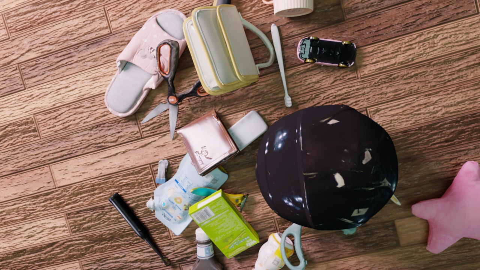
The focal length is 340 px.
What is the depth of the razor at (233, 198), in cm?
75.6
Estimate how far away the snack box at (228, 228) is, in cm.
75.5
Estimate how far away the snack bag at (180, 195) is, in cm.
77.9
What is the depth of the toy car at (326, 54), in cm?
71.1
